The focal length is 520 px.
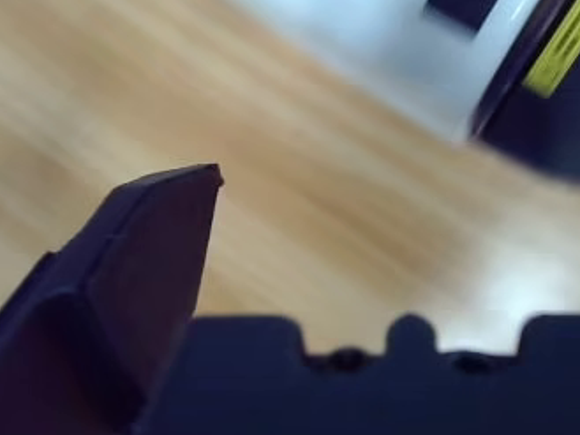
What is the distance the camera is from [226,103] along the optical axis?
0.426m

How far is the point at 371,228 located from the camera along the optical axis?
397 millimetres

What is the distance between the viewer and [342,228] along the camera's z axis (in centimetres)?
40.4

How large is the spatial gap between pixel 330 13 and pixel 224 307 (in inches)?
11.95

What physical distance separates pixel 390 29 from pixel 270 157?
0.252 m

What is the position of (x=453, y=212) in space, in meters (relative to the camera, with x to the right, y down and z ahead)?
(0.120, -0.003, 0.374)

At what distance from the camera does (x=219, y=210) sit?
0.437 m

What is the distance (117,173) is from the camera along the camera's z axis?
463mm

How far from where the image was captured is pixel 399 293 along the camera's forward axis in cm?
39.4

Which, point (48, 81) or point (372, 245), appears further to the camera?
point (48, 81)

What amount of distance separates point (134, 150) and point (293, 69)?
0.146m

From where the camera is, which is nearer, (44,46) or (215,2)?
(215,2)

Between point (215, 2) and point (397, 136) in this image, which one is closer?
point (397, 136)

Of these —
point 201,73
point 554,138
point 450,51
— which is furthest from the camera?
point 201,73

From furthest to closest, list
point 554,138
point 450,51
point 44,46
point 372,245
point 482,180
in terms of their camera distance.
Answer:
point 44,46 > point 372,245 > point 482,180 > point 554,138 > point 450,51

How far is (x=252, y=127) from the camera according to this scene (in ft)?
1.381

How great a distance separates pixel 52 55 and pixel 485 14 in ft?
1.345

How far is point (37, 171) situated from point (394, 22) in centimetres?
39.7

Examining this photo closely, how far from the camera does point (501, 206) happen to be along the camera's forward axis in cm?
36.2

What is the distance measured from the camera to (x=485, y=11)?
155 millimetres

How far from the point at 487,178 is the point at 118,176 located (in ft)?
0.965

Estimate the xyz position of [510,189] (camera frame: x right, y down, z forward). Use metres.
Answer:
(0.159, -0.020, 0.359)

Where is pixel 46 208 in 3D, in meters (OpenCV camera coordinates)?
(-0.196, -0.008, 0.488)
